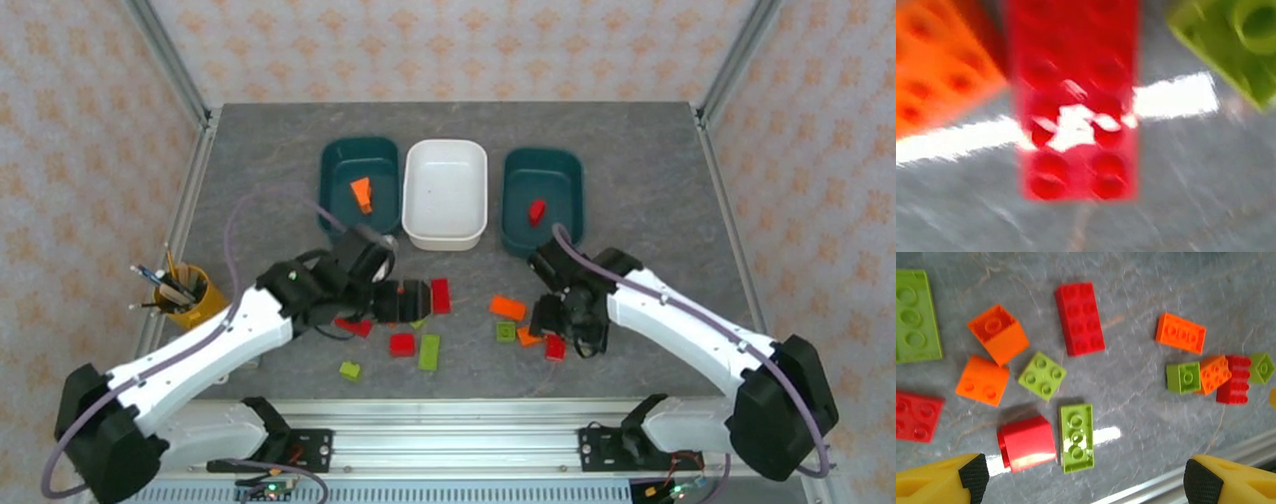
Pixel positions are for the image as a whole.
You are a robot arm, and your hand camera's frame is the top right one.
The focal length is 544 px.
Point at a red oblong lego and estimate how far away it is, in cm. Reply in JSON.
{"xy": [1072, 79], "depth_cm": 13.3}
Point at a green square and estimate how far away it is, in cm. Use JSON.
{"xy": [1261, 13], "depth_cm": 12.7}
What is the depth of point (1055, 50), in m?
0.132
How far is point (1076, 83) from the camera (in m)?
0.134
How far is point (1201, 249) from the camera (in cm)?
17.6
